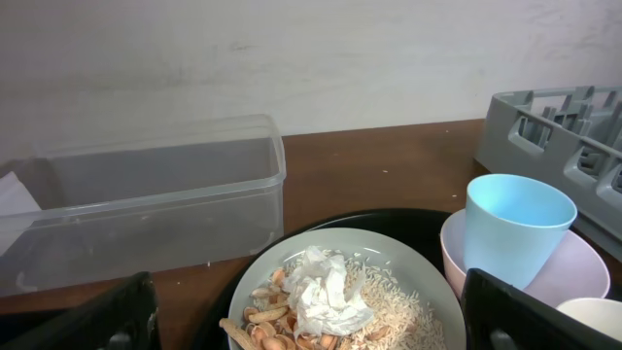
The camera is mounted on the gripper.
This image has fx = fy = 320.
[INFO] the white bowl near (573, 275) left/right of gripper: Right.
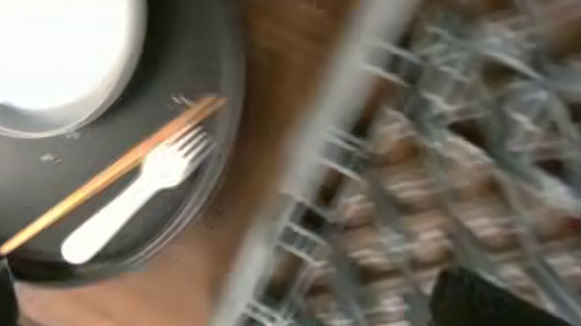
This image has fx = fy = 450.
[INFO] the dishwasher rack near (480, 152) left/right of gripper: Right.
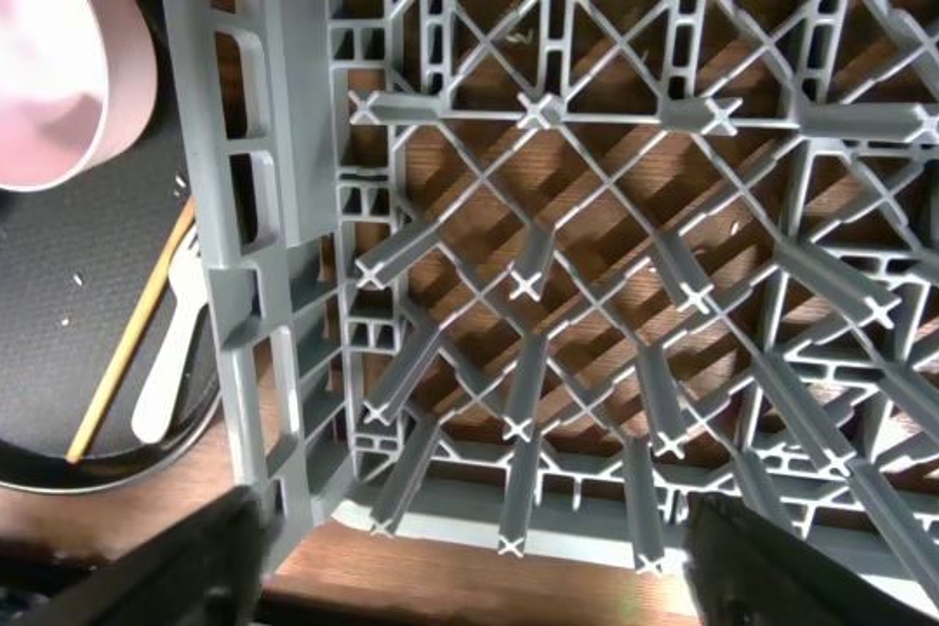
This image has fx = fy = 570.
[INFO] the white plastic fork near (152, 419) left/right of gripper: Left.
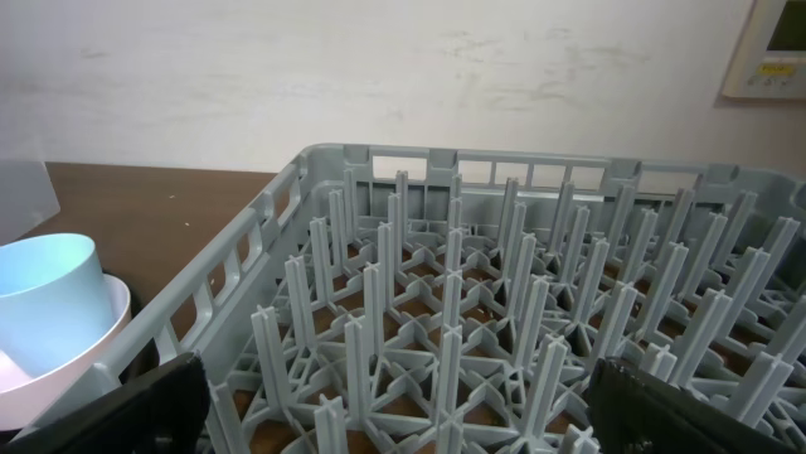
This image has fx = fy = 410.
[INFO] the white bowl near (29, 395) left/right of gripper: Left.
